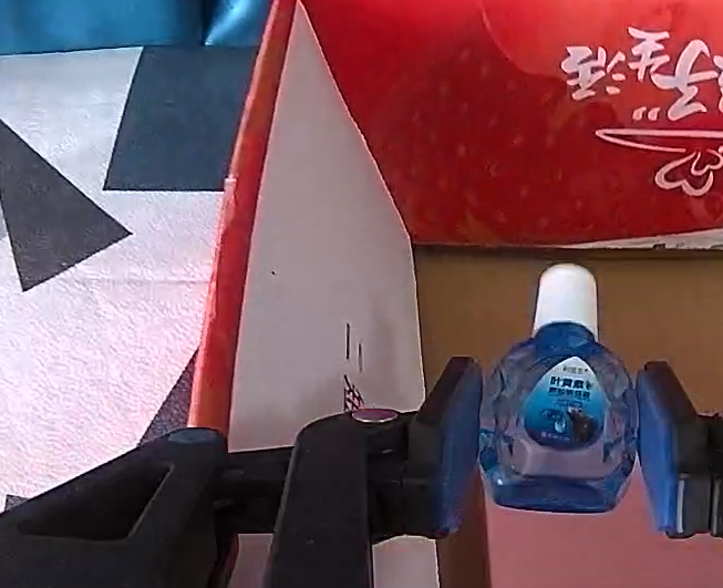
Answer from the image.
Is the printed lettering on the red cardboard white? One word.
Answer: Yes
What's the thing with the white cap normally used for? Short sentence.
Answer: It's a small bottle used for holding and dispensing liquid.
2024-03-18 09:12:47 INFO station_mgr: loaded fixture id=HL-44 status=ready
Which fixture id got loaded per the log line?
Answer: HL-44
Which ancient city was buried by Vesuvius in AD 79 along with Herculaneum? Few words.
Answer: Pompeii
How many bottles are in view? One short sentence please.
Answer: There is one bottle in view.
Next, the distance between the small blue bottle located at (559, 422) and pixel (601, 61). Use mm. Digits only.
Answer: 161
